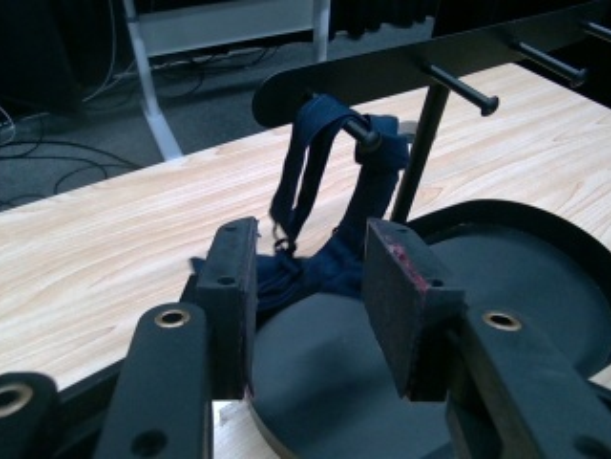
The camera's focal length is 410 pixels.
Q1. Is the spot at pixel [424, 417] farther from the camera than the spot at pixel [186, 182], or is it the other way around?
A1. spot at pixel [186, 182]

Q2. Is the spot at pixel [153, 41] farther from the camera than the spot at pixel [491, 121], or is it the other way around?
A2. spot at pixel [153, 41]

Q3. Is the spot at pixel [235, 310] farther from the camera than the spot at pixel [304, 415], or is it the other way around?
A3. spot at pixel [304, 415]

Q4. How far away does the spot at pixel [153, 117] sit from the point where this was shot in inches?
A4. 60.1

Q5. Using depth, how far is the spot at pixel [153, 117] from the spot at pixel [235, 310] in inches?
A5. 63.8

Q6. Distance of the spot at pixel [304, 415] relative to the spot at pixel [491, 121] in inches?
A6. 16.6

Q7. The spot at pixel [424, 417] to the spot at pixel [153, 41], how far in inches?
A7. 59.9

